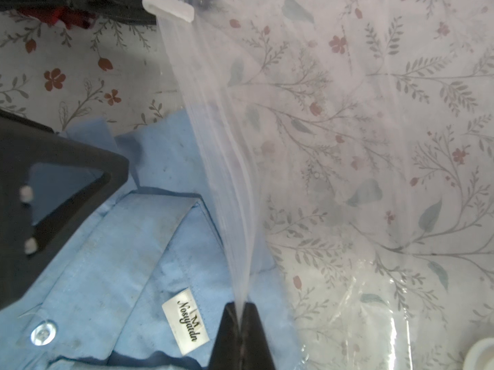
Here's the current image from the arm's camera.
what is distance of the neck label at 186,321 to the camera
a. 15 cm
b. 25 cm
a

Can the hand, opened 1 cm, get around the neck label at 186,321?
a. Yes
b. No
b

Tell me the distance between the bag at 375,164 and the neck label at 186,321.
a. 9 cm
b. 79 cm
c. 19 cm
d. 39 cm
c

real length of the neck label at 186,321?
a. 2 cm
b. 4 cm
b

